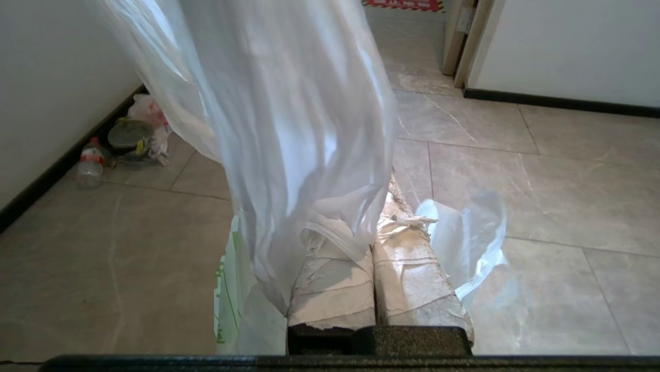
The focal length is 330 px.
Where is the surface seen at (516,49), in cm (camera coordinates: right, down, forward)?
(73.4, -54.3, 130.5)

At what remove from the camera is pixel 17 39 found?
87.9cm

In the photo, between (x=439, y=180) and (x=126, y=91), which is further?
(x=126, y=91)

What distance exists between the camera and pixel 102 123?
119.0 centimetres

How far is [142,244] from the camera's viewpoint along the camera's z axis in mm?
878

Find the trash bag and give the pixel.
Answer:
[289,119]

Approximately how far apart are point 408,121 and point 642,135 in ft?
3.064

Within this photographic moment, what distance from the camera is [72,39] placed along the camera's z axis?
103.0cm

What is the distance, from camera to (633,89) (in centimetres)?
134.4

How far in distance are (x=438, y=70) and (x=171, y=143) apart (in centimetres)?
127.8

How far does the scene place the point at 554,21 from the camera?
4.005ft

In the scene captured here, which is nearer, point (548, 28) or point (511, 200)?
point (511, 200)

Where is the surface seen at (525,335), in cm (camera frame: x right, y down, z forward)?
(43.3, 32.9, 73.5)

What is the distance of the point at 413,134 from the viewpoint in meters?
1.262

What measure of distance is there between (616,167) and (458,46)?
786 mm

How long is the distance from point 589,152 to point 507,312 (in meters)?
0.822

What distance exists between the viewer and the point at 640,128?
134.9 centimetres

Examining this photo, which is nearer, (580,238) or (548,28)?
(580,238)
